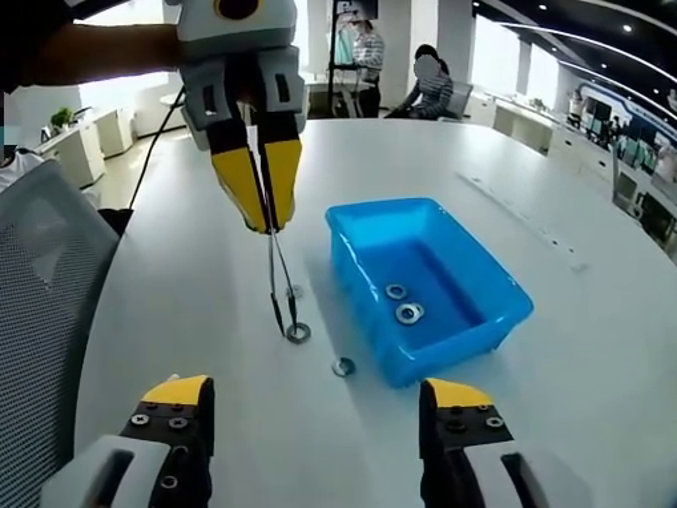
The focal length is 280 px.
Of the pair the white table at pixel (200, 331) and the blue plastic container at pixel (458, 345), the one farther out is the white table.
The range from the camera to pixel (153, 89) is 297 centimetres.
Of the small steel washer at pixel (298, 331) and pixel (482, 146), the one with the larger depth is pixel (482, 146).
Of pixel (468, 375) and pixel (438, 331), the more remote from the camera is pixel (438, 331).
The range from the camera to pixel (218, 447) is 14 centimetres.
